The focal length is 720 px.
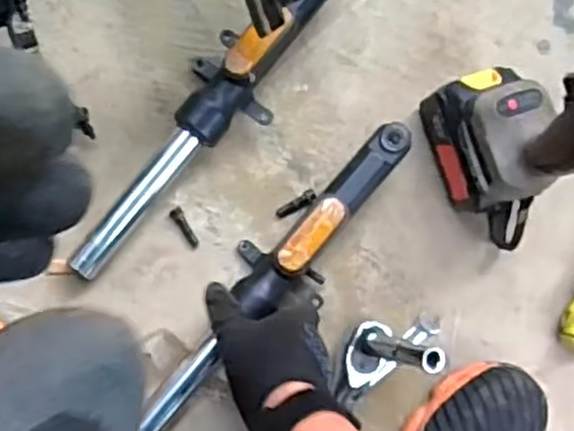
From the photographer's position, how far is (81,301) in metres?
0.581

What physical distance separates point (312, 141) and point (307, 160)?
17 mm

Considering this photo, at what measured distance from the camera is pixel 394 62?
671mm

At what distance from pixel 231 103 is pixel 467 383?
0.314m

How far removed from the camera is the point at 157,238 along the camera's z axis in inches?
23.81

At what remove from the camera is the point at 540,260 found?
690mm

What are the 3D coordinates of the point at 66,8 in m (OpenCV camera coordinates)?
(-0.188, -0.176, 0.598)

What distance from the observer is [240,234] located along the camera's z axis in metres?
0.624

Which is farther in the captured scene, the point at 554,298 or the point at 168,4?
the point at 554,298

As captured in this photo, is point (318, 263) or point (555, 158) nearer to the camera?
point (555, 158)

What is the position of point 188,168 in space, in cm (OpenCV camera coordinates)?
(-8.6, -4.1, 62.0)

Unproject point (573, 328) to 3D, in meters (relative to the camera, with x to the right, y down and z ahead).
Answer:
(0.254, 0.102, 0.678)

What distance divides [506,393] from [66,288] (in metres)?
0.373

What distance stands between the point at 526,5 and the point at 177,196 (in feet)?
1.236

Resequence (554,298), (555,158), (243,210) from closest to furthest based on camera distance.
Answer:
(555,158), (243,210), (554,298)

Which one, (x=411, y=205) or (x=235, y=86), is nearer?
(x=235, y=86)

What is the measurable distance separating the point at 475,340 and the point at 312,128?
0.244 meters

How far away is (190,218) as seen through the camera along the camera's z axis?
613 millimetres

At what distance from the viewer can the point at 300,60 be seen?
0.654 metres

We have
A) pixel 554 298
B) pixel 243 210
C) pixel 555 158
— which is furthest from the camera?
pixel 554 298

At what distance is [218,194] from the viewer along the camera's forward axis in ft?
2.049

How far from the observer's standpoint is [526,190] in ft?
2.012

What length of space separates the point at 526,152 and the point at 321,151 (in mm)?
168
